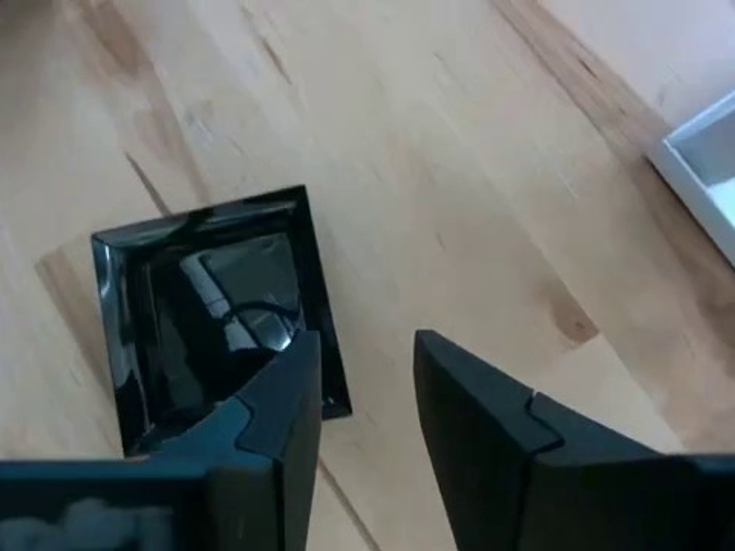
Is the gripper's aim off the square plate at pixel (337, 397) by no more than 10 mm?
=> No.
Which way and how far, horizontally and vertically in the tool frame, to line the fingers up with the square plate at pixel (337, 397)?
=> Left by 0.9 cm, down by 2.2 cm.
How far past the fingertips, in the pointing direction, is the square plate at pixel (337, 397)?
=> 1.8 cm.
